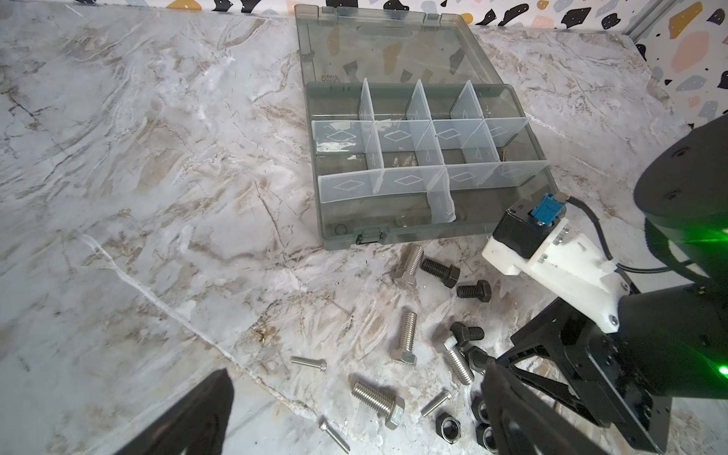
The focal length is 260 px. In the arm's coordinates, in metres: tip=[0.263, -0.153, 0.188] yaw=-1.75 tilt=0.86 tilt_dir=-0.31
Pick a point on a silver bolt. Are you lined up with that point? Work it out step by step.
Silver bolt: pixel (319, 364)
Going straight down, the gripper lands at: (330, 363)
Error right in the image ≈ -0.011 m
Error up in the image ≈ 0.001 m
Image right, in the arm's axes = (cos(yaw), sin(yaw)) = (cos(-1.75), sin(-1.75)) = (-0.178, -0.984)
Image up, in the arm's axes = (-sin(yaw), cos(yaw)) = (0.984, -0.178)
Move = error right · image right + error up · image up = -0.011 · (-0.178, -0.984) + 0.001 · (0.984, -0.178) = (0.003, 0.011) m
Goal = tip + move = (0.263, -0.153) + (0.003, 0.011) = (0.266, -0.142) m
Distance to move = √(0.003² + 0.011²) = 0.011 m
Lined up (within 0.02 m)? 0.011 < 0.02, so yes
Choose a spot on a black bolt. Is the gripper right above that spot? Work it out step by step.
Black bolt: pixel (479, 291)
Going straight down, the gripper lands at: (330, 363)
Error right in the image ≈ 0.167 m
Error up in the image ≈ 0.070 m
Image right, in the arm's axes = (cos(yaw), sin(yaw)) = (cos(-1.75), sin(-1.75)) = (-0.178, -0.984)
Image up, in the arm's axes = (-sin(yaw), cos(yaw)) = (0.984, -0.178)
Move = error right · image right + error up · image up = 0.167 · (-0.178, -0.984) + 0.070 · (0.984, -0.178) = (0.039, -0.177) m
Goal = tip + move = (0.263, -0.153) + (0.039, -0.177) = (0.302, -0.330) m
Distance to move = √(0.039² + (-0.177)²) = 0.181 m
Lined up (within 0.02 m)? 0.181 ≥ 0.02, so no
